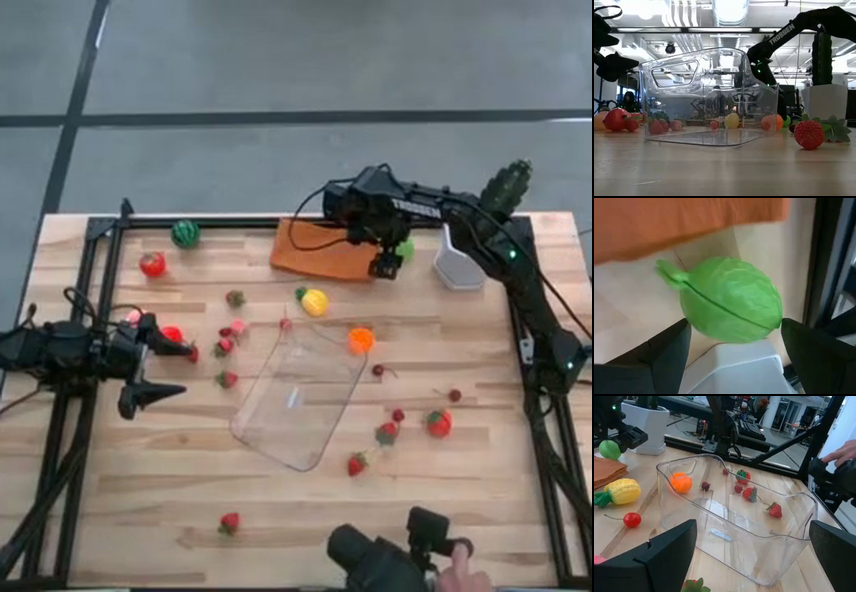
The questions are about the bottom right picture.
EE-frame vertical error the round green fruit seen at (x=609, y=449): Up: 2.1cm.
the round green fruit seen at (x=609, y=449) sideways correction: Left: 29.9cm.
tool tip to the round green fruit seen at (x=609, y=449) along axis: 30.8cm.
